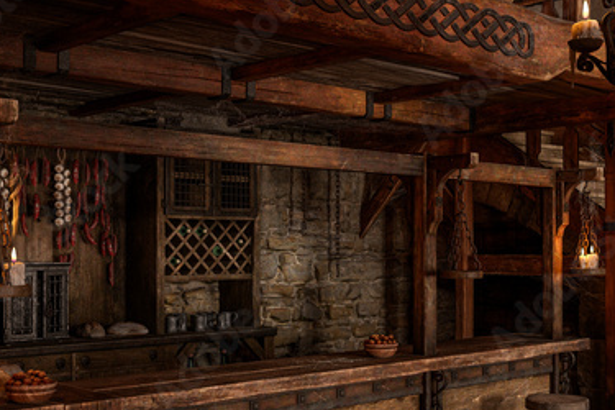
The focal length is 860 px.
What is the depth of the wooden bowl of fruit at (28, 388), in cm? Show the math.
Edges: (4, 387), (57, 387)
Real span ≈ 25.5 cm
Span in pixels = 57 - 4 = 53 px
Distance from the camera = focal length * real span / span in pixels = 860 * 25.5 / 53 = 413.8 cm
